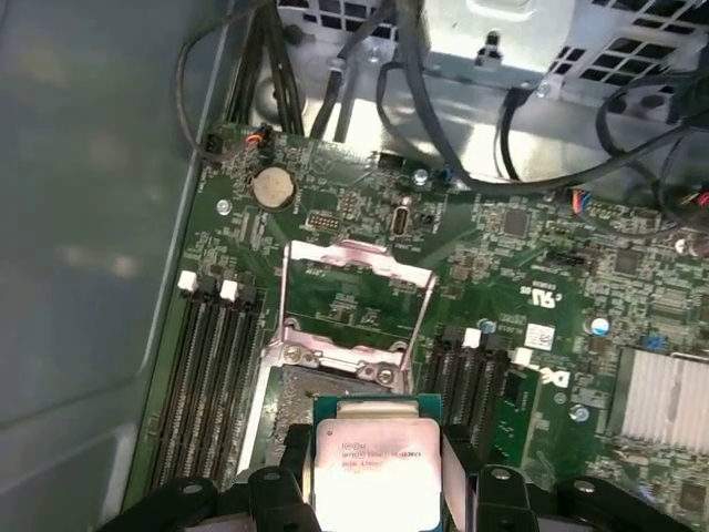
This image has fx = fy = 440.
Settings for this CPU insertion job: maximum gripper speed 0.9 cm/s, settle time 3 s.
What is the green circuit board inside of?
A metal computer case
Determine whether the round silver coin battery near [273, 186] is narrower than 1 cm.
No.
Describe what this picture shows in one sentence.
A black gripper holds a processor over a green motherboard with an open CPU socket, inside a metal computer case.
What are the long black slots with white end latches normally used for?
Holding memory modules
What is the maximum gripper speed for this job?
0.9 cm/s
